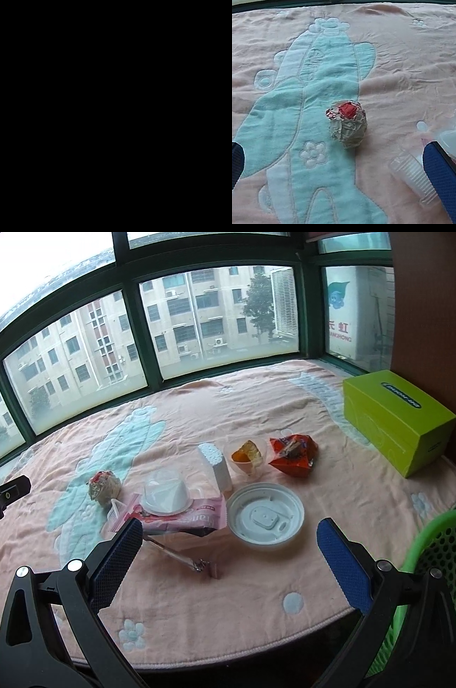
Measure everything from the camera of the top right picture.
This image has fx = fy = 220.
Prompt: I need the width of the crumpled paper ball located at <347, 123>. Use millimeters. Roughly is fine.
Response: Close to 47 mm.

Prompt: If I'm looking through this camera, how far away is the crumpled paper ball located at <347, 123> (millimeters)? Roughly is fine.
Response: Maybe 269 mm.

